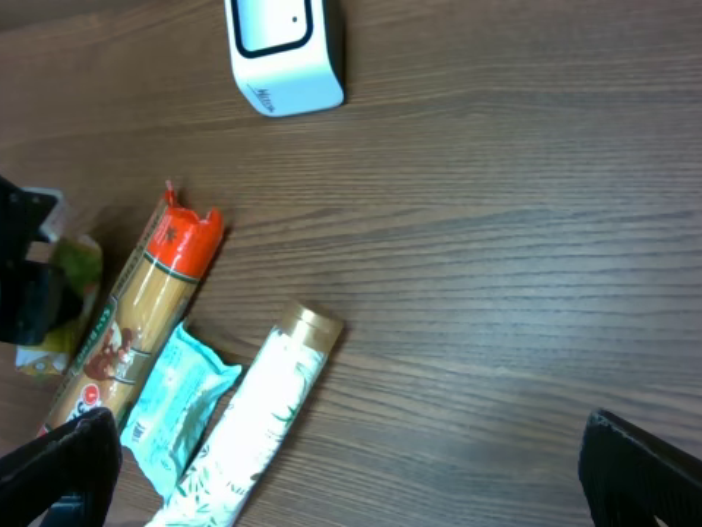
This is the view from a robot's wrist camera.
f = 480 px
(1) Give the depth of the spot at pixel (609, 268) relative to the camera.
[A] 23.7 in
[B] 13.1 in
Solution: B
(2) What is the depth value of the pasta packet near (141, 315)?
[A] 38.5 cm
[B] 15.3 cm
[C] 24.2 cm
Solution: A
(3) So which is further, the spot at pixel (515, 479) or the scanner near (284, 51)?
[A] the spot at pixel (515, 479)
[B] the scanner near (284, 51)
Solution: B
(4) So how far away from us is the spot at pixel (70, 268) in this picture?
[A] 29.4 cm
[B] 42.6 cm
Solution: B
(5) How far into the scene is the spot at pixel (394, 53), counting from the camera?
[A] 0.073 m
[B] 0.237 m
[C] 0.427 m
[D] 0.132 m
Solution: C
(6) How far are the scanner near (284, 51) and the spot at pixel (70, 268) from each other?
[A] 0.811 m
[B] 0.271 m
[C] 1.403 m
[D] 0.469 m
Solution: B
